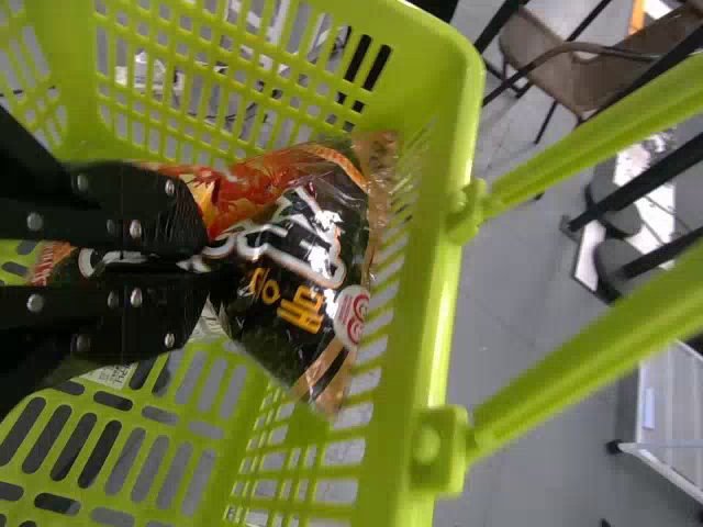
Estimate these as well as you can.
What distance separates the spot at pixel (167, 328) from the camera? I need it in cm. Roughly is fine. Approximately 14 cm.
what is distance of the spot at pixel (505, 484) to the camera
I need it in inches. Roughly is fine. Approximately 46 in.
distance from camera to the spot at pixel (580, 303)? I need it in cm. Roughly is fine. Approximately 162 cm.
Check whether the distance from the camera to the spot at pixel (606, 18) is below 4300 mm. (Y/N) Y.
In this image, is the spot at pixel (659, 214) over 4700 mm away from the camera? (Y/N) N.
